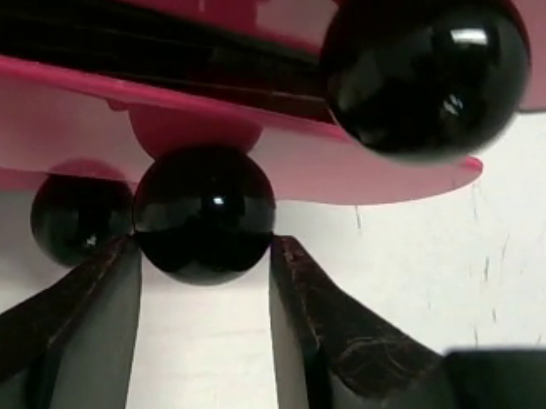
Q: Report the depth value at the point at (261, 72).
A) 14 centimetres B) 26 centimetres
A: A) 14 centimetres
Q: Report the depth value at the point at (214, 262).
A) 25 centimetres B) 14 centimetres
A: B) 14 centimetres
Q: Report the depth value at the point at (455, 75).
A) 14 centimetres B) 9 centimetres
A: B) 9 centimetres
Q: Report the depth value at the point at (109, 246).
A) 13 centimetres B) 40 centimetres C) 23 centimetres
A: A) 13 centimetres
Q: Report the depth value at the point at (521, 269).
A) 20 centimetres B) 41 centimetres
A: B) 41 centimetres
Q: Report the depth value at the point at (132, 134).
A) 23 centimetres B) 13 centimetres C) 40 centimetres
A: B) 13 centimetres
